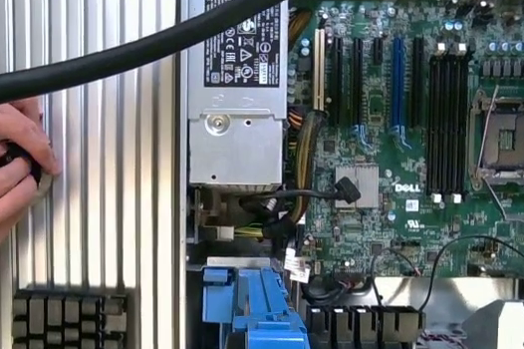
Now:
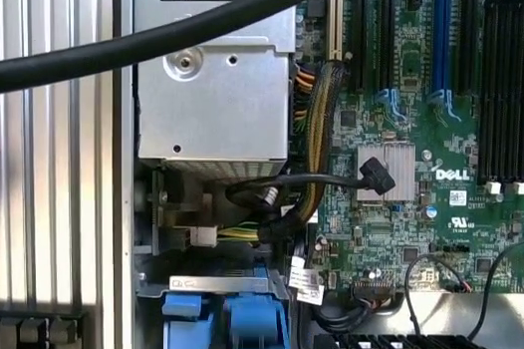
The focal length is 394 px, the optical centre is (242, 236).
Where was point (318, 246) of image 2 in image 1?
[306, 242]
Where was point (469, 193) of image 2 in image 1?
[420, 202]
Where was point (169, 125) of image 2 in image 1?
[209, 162]
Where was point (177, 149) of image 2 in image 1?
[214, 177]
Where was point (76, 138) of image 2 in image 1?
[121, 159]
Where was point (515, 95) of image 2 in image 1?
[453, 128]
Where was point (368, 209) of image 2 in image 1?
[344, 214]
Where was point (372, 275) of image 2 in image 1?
[347, 264]
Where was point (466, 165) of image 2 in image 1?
[418, 180]
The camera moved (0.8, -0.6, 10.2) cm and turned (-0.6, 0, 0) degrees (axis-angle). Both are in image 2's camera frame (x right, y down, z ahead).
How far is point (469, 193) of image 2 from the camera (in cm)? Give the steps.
In image 1: (420, 202)
Lens distortion: small
Corrected for the turn = (420, 202) rotated by (0.6, 0, 0) degrees = (420, 198)
Shift in x = 420 - 469 = -49 px
Pixels from centre = 420 - 242 = 178 px
Depth = (focal length * move right - pixels from centre * move ahead) / shift = (394 * 0.8 - 178 * 10.2) / (-49) = (315.2 - 1815.6) / (-49) = -1500.4 / (-49) = 30.6 cm
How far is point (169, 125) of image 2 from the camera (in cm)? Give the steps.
In image 1: (209, 162)
Lens distortion: small
Corrected for the turn = (209, 162) rotated by (0.6, 0, 0) degrees = (209, 158)
Shift in x = 209 - 169 = 40 px
Pixels from centre = 209 - 242 = -33 px
Depth = (focal length * move right - pixels from centre * move ahead) / shift = (394 * 0.8 - (-33) * 10.2) / 40 = (315.2 - (-336.6)) / 40 = 651.8 / 40 = 16.3 cm
